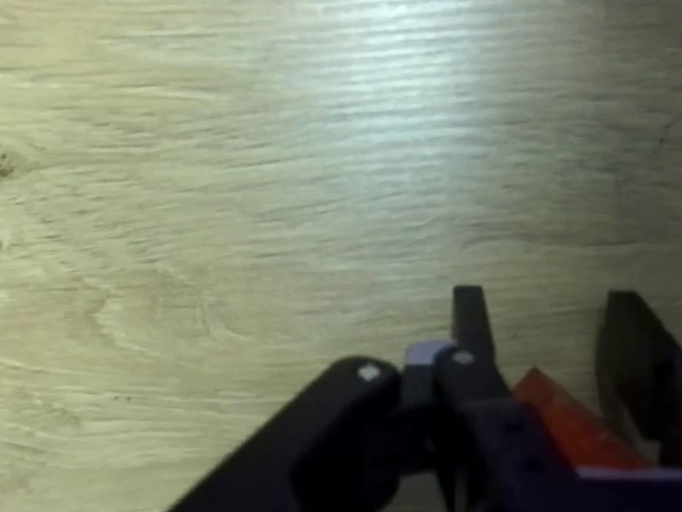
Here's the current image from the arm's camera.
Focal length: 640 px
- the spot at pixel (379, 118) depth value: 191 millimeters
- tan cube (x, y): no tan cube visible
